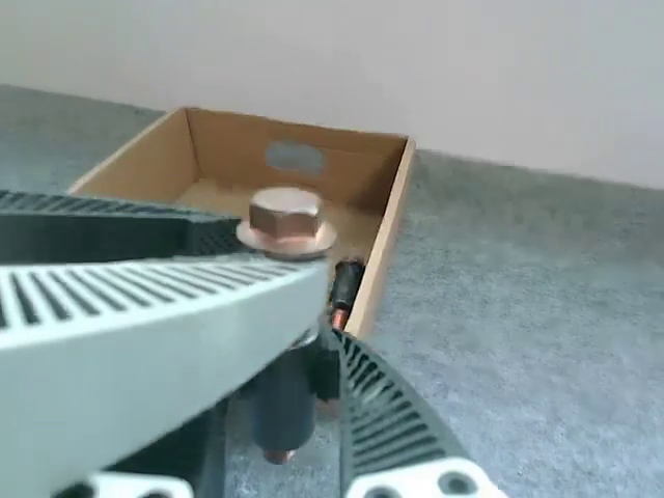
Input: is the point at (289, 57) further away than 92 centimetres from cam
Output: no
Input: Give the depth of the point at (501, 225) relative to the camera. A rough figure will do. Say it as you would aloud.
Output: thirty-six centimetres
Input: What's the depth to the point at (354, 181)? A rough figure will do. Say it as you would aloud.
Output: thirty-six centimetres
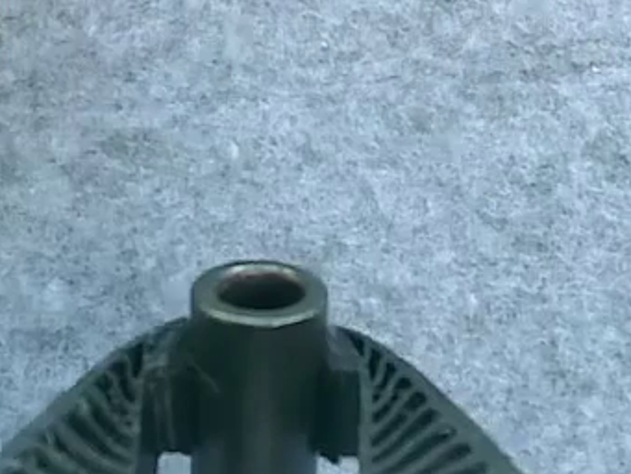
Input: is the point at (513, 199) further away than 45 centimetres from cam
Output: no
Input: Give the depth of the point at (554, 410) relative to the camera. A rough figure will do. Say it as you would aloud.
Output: seventeen centimetres
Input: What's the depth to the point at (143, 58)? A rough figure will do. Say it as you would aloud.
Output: twenty centimetres
